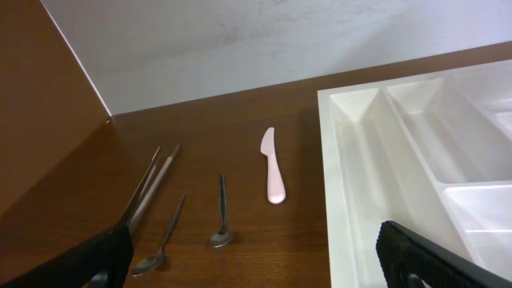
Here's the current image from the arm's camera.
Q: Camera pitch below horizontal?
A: About 34 deg.
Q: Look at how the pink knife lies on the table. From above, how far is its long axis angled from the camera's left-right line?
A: About 88 deg.
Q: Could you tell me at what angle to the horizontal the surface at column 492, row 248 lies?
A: About 1 deg.
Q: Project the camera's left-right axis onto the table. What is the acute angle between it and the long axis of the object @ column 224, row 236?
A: About 89 deg.
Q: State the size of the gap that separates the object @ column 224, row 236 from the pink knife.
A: About 5 centimetres.
